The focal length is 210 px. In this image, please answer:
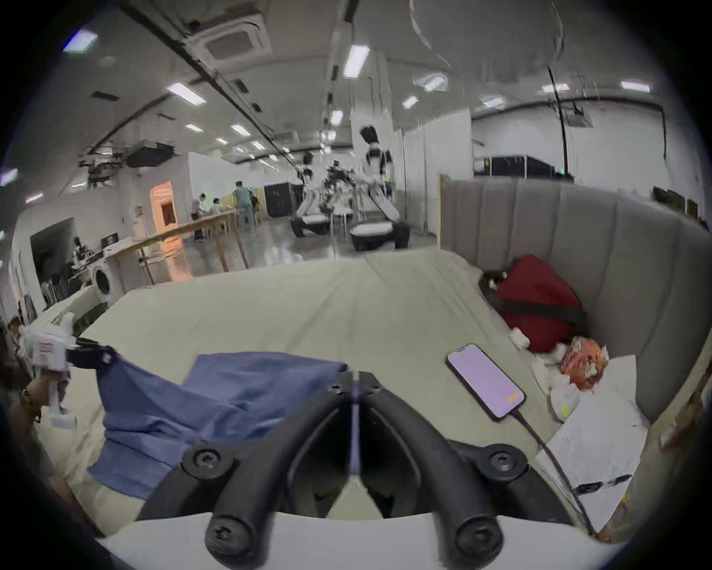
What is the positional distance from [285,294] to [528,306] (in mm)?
674

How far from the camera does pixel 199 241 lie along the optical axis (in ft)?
17.79

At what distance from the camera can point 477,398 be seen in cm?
26.5

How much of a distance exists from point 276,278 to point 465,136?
8.227ft

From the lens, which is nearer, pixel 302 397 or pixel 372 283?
pixel 302 397

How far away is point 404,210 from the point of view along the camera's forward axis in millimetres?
3974

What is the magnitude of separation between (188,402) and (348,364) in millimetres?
321

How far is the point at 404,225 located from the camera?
234.2 cm

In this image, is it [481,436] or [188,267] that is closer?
[481,436]

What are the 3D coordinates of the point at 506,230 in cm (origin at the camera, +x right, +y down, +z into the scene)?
(45.5, -16.5, 51.7)

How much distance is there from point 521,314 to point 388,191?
227.4cm

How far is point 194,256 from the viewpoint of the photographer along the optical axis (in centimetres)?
383.0

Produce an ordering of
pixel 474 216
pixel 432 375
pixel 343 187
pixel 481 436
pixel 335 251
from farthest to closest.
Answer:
pixel 343 187
pixel 335 251
pixel 474 216
pixel 432 375
pixel 481 436

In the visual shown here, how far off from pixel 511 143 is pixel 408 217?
16.649 feet

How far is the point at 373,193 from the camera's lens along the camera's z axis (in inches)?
89.42

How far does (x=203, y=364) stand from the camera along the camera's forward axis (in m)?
0.36

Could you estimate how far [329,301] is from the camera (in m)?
0.60

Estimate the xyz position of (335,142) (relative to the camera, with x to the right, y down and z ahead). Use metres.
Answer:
(-0.766, -5.349, 6.731)

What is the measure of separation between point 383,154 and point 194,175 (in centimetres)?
646.3

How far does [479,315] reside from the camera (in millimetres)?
461

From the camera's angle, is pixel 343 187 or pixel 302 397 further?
pixel 343 187

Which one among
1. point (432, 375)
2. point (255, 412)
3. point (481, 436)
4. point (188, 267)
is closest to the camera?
point (481, 436)

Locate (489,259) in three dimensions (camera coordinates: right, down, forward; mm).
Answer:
(453, -87, 622)
